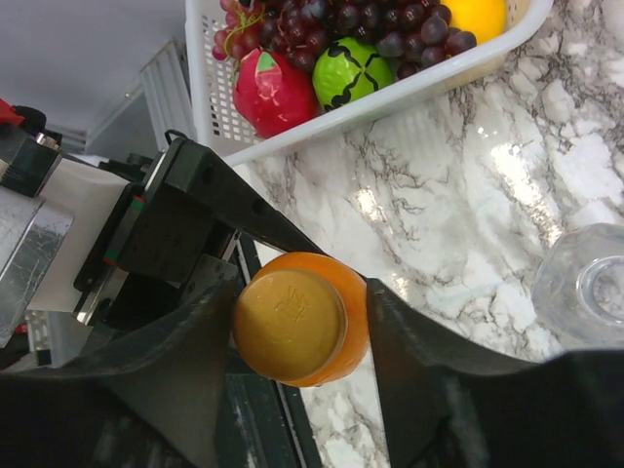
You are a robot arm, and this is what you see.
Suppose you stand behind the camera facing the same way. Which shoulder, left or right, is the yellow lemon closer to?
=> right
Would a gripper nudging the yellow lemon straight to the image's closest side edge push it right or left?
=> right
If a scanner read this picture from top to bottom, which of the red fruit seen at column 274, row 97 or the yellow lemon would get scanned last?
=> the red fruit
